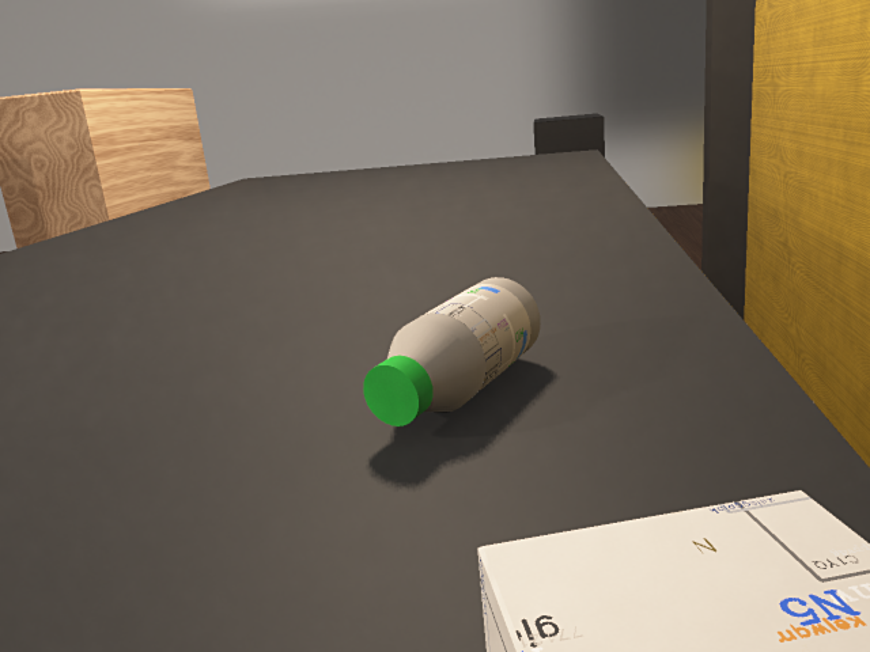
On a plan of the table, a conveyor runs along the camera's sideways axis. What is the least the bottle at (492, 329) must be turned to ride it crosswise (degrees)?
31
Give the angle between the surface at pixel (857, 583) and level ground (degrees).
0
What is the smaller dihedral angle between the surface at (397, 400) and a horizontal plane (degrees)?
90
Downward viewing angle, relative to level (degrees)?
17
